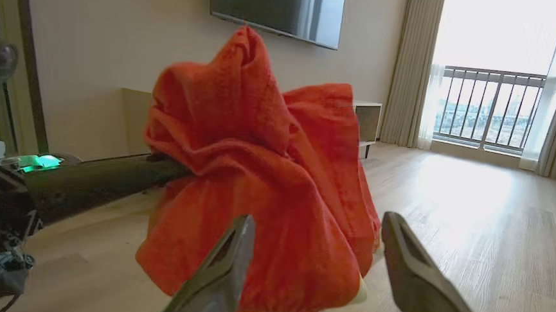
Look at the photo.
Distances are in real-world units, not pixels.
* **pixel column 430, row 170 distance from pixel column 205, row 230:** 264 centimeters.
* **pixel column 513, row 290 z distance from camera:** 99 centimeters.
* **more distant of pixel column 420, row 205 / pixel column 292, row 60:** Pixel column 292, row 60.
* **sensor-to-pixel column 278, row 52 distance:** 212 centimeters.
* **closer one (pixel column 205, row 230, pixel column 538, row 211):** Pixel column 205, row 230.
